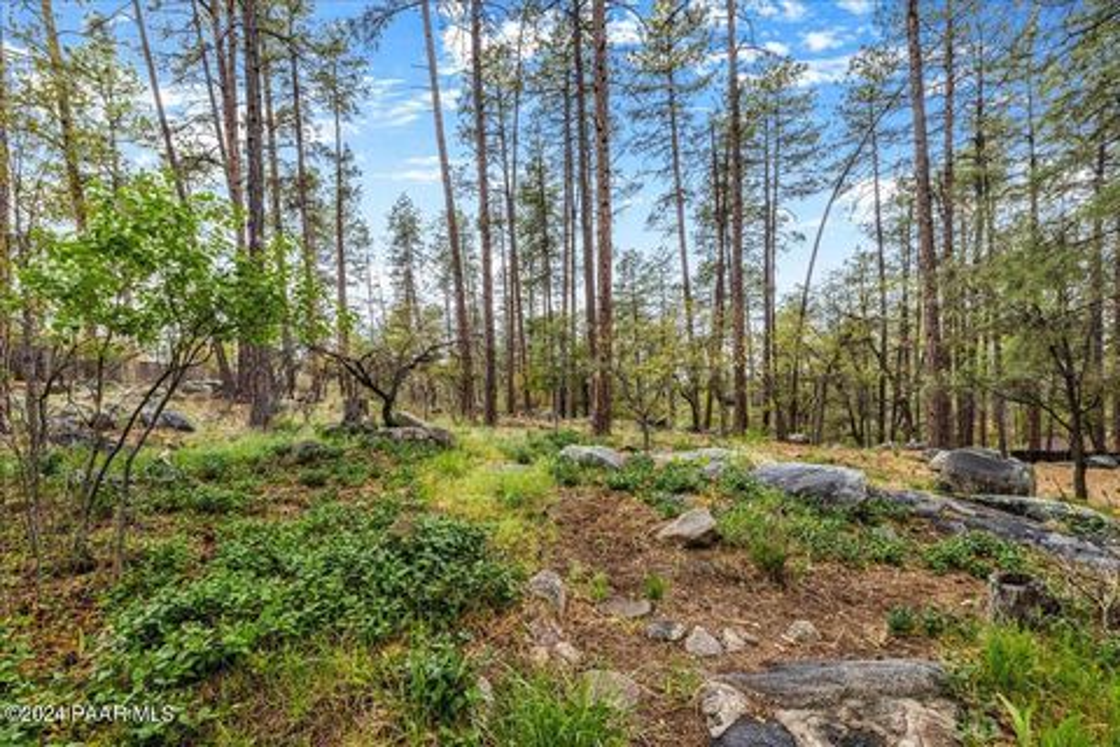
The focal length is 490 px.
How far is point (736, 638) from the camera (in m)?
2.853
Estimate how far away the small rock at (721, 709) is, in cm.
210.5
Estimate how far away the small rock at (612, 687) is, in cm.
219.3
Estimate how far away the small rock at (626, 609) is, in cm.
312.3
